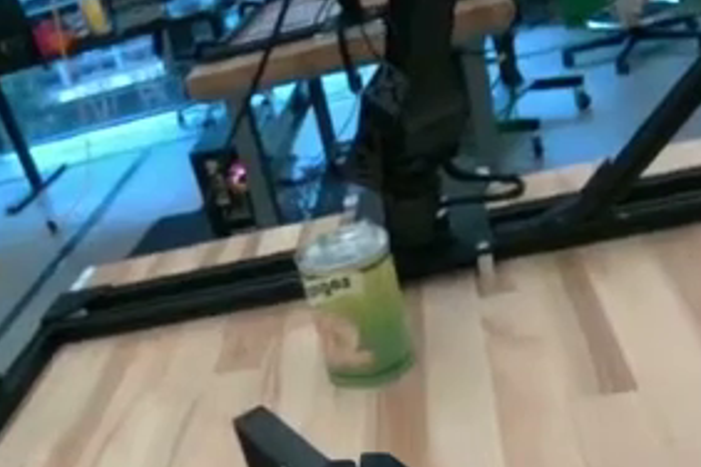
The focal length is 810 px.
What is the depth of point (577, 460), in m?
0.462
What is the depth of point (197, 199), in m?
3.995
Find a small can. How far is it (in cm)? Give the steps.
Position in the image: (346, 259)
Endpoints: (336, 229), (377, 383)
Size in the image = √((377 - 336)² + (383 - 229)²) = 159 px
Physical size ≈ 11.5 cm
Distance from the camera = focal length · physical size / size in the image = 810 · 11.5 / 159 = 58.6 cm
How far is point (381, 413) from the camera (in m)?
0.556
